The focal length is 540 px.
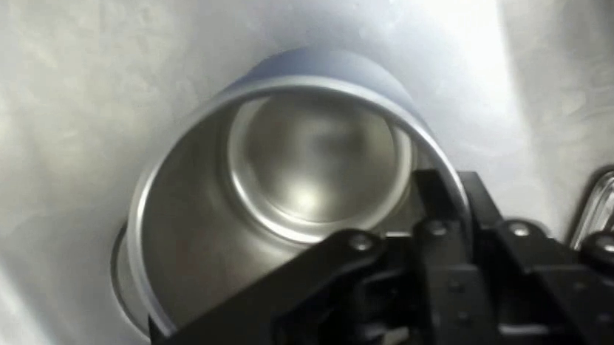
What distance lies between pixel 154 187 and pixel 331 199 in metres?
0.090

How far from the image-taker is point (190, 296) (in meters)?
0.173

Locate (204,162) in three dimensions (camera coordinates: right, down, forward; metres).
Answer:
(-0.037, -0.004, 0.199)

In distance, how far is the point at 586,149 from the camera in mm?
272

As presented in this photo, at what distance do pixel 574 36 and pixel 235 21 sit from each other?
0.165 metres

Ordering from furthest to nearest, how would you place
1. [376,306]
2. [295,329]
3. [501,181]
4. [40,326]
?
[40,326]
[501,181]
[376,306]
[295,329]

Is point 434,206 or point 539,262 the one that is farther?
point 434,206

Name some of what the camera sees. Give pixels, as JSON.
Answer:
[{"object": "blue cup", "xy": [330, 66]}]

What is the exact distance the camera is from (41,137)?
29.0cm

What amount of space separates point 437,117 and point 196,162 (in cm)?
13.3

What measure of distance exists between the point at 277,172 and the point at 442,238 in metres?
0.111

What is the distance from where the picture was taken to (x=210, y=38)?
0.871 ft

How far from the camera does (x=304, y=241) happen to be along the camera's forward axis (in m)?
0.221

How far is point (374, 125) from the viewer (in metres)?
0.224

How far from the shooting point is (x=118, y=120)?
28.4 cm

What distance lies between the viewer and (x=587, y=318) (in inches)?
3.46

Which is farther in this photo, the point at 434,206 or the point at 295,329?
the point at 434,206

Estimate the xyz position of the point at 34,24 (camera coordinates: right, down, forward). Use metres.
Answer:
(-0.130, -0.072, 0.269)
